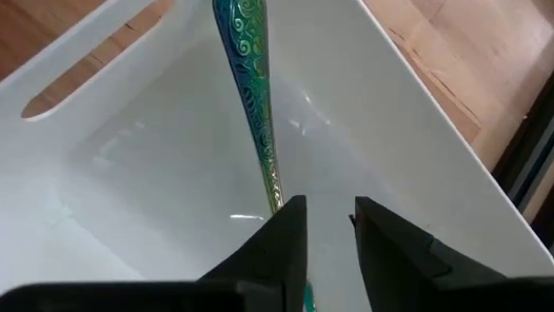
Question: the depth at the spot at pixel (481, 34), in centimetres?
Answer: 21.4

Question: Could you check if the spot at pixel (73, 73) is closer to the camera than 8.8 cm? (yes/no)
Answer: No.

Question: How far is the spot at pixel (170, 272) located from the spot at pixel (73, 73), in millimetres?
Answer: 104

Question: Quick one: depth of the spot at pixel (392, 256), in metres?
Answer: 0.071

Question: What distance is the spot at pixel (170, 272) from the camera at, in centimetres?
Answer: 17.5

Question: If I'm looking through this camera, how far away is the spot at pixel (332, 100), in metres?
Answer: 0.169

